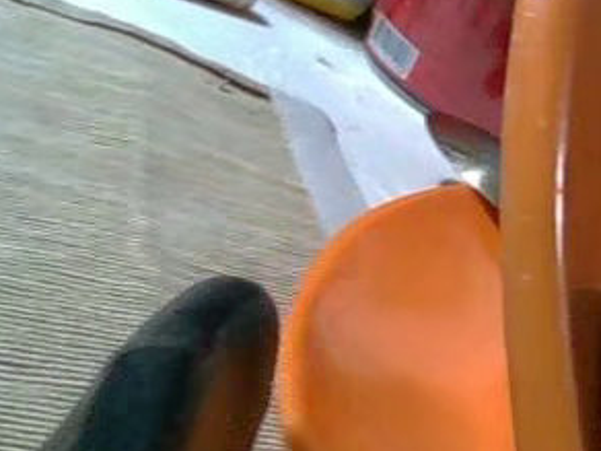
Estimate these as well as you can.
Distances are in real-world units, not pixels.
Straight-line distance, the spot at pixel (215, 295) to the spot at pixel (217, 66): 0.17 metres.
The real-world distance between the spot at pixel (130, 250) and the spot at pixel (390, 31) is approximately 0.20 metres.
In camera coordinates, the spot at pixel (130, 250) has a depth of 0.17 metres.
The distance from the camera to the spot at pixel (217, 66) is 0.26 metres.
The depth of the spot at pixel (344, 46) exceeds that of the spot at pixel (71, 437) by 0.28 metres.
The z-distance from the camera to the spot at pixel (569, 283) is 0.08 metres.
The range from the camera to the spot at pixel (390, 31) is 0.34 metres.
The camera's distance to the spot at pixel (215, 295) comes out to 0.10 metres.
